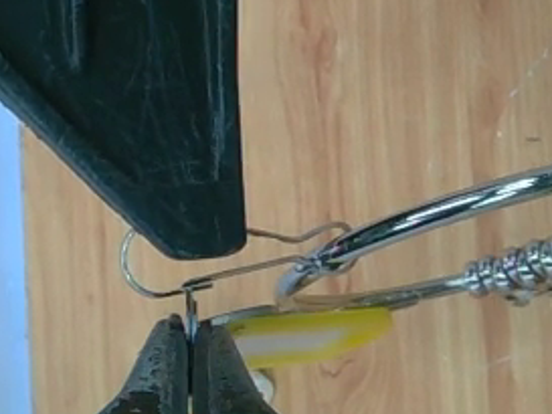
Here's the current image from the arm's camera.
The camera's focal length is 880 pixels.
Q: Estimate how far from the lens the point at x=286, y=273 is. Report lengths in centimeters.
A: 48.9 centimeters
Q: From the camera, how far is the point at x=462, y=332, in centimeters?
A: 42.8 centimeters
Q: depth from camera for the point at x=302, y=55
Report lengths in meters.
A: 0.503 meters
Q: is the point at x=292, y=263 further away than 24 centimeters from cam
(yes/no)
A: Yes
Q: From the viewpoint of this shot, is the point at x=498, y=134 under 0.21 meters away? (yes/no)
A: No
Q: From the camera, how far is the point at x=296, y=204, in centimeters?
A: 50.5 centimeters
